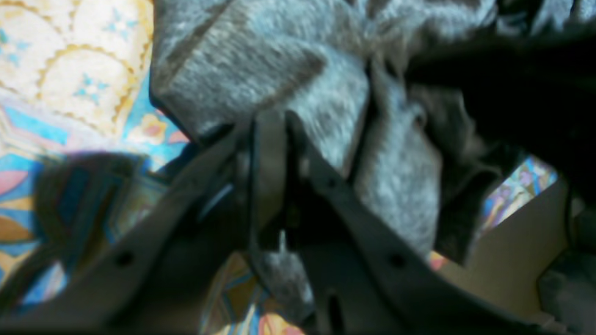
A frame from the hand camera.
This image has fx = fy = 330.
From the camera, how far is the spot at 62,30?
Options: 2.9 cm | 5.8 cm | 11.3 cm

11.3 cm

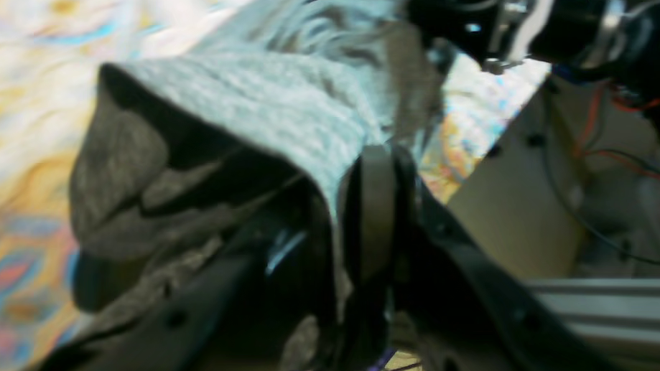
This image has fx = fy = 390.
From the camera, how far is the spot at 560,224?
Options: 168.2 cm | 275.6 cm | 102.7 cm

168.2 cm

